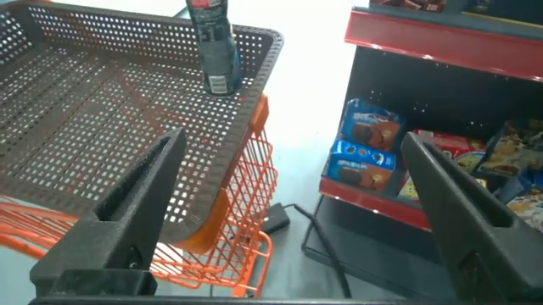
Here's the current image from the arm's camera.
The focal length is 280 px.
If I'm looking through this camera, how far away is point <425, 52>? Round it. Answer in a sentence.
Seen from the camera, point <425, 52> lies at a depth of 37 cm.
In the actual world, point <394, 41> is how far from point <445, 51>? Round it. Answer in a sentence.
The Euclidean distance from point <394, 41> to point <445, 51> measures 6 cm.
how far away is point <524, 56> from point <425, 52>
Round it. Answer in a sentence.
The straight-line distance between point <425, 52> and point <524, 56> is 11 cm.
quick q: point <524, 56> under 56 cm from the cam? Write 1 for yes and 0 for no.
1
Does point <445, 51> sit beyond the 20 cm mark from the camera? Write 1 for yes and 0 for no.
1
